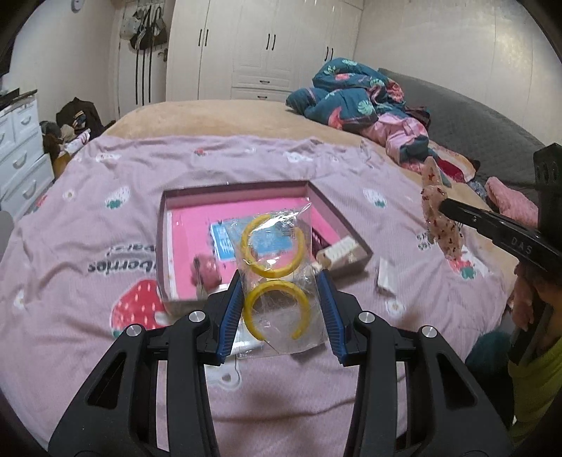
- I need the actual distance from point (356, 82) to point (179, 97), not the on-screen one. I need it in cm. A rough figure will do.
- Approx. 200 cm
- Next, the distance between point (205, 243) and point (313, 204). I need it in cm. A rough figure will do.
- Approx. 24 cm
- Can you tell if point (313, 204) is more than 91 cm away from the camera?
- No
- Camera distance of point (241, 133)? I need it in cm. A rough figure will do.
- Approx. 78 cm
- Point (356, 82) vs point (272, 57), which is nearer the lens?
- Point (356, 82)
- Camera-to-point (205, 243) range? I need it in cm. A rough figure will do.
- Approx. 32 cm
